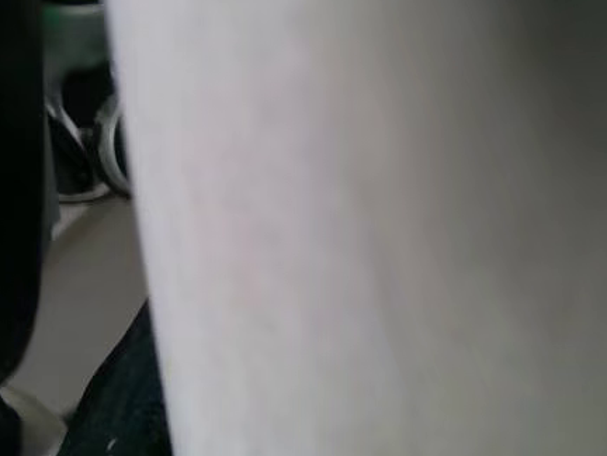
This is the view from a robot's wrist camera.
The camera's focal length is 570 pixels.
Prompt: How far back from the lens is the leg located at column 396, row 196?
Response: Its depth is about 52 millimetres.

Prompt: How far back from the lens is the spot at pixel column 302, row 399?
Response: Its depth is about 61 millimetres.

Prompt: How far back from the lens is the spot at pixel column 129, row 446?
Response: Its depth is about 64 millimetres.

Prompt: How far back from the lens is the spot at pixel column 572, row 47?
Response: Its depth is about 46 millimetres.

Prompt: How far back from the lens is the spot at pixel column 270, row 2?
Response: Its depth is about 47 millimetres.

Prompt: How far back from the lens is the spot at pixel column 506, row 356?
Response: Its depth is about 58 millimetres.

